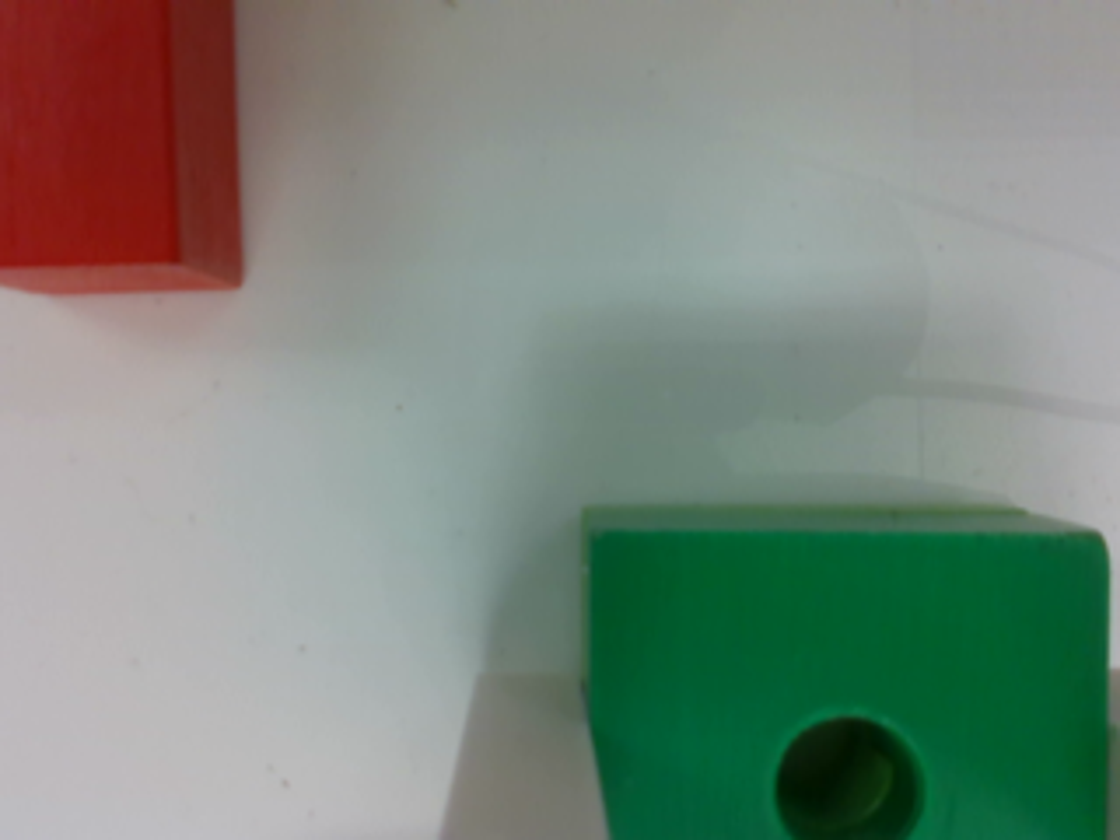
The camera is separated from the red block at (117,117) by 12.2cm.
